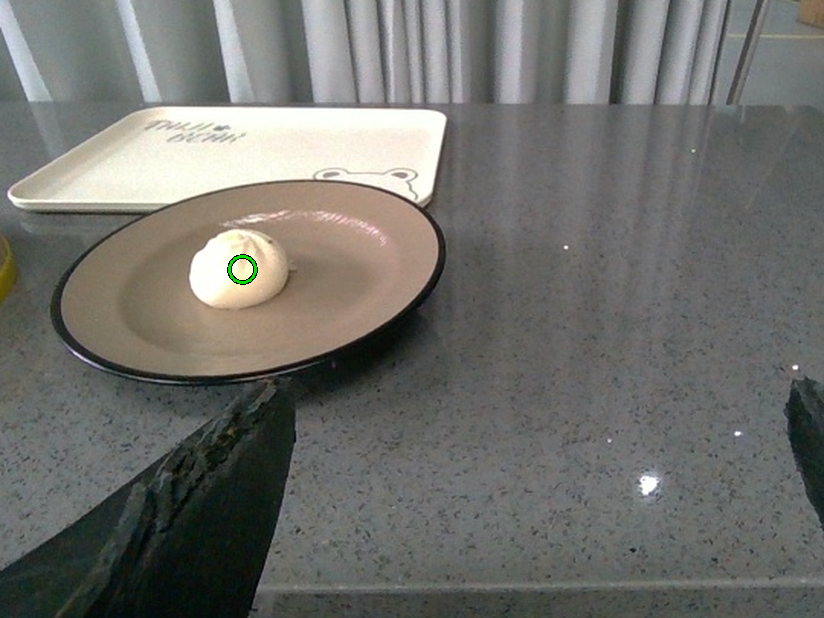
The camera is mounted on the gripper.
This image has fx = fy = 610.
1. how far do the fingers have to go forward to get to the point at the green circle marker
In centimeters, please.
23.1 cm.
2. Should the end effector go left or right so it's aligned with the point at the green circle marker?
Left.
